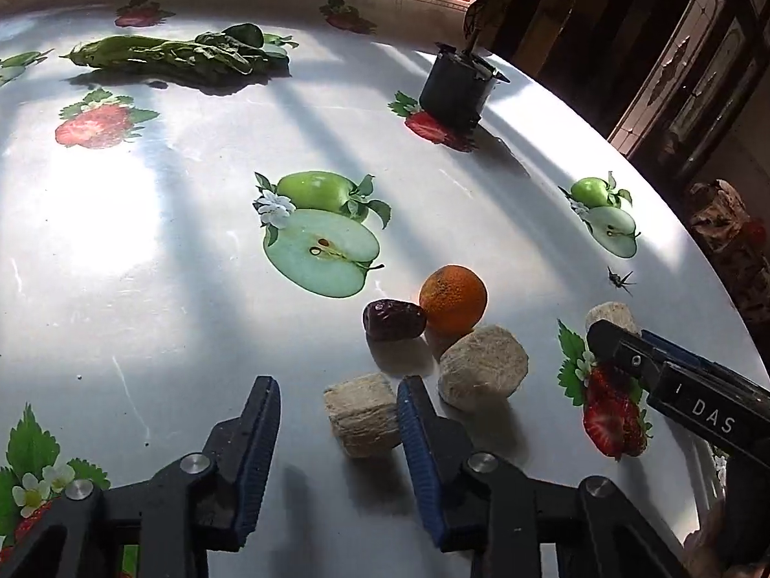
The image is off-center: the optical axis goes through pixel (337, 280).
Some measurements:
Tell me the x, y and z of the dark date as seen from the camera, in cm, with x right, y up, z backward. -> (2.3, -1.5, -16.3)
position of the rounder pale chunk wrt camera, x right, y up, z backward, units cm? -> (5.5, -3.3, -14.2)
